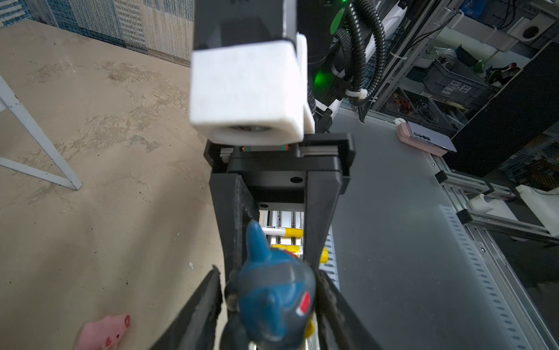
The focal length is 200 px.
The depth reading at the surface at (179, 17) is 0.56 m.
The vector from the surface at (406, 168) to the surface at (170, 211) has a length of 0.63 m.
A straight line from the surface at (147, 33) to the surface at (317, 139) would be 0.72 m long.
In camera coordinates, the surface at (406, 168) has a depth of 0.58 m.
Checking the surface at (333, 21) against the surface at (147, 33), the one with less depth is the surface at (333, 21).
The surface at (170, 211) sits 0.34 m from the camera.
